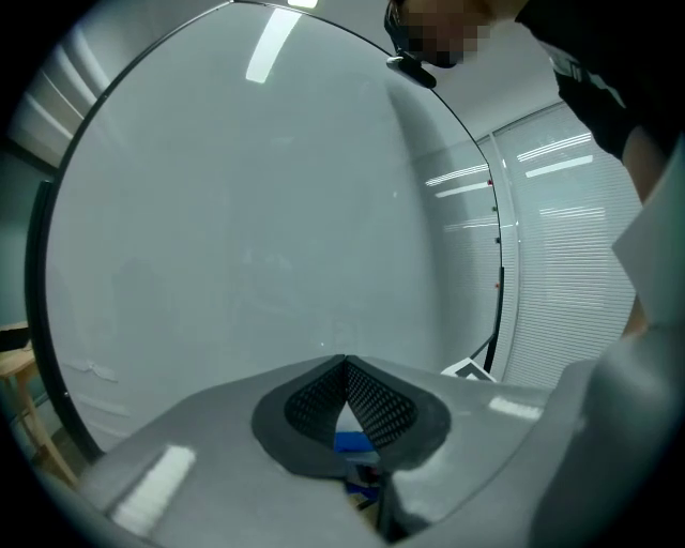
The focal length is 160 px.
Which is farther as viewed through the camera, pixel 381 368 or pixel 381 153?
pixel 381 153

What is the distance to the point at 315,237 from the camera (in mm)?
157

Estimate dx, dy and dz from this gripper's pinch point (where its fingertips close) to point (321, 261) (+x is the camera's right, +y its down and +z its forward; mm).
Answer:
(-31, -65, 52)

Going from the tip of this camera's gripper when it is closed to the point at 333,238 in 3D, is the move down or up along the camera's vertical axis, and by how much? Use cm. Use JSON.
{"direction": "up", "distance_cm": 9.0}

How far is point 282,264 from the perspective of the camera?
142 mm

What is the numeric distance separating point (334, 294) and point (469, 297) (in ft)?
1.254

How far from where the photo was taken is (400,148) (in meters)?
0.220

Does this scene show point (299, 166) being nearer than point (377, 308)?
Yes

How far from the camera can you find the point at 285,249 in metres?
0.143

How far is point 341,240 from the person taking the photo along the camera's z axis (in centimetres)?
17.3

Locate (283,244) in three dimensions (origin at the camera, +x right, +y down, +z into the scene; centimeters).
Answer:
(-5.6, -2.6, 14.2)

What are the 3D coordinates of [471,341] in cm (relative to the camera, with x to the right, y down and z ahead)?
(38.1, 20.7, 39.1)

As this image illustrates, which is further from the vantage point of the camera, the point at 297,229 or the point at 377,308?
the point at 377,308

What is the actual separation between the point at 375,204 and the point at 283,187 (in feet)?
0.368

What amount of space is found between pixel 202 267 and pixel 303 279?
0.292 ft

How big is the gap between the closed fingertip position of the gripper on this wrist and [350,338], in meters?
0.075

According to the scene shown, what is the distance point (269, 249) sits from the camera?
136mm

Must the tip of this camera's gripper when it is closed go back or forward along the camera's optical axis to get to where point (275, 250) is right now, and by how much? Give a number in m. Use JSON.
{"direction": "forward", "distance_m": 0.029}

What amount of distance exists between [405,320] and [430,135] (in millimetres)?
400

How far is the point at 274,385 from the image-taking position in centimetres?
6.1

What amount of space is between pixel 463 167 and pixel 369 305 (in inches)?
19.77

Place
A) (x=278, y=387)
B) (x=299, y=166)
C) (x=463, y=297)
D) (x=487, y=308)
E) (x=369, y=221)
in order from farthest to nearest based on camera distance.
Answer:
(x=487, y=308)
(x=463, y=297)
(x=369, y=221)
(x=299, y=166)
(x=278, y=387)

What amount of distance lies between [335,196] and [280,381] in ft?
0.555

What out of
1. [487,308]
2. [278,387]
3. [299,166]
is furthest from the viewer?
[487,308]

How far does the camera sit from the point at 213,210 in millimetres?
108

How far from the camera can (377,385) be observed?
0.226ft

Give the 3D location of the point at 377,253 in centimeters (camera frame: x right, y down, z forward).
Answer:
(4.1, -2.5, 19.8)
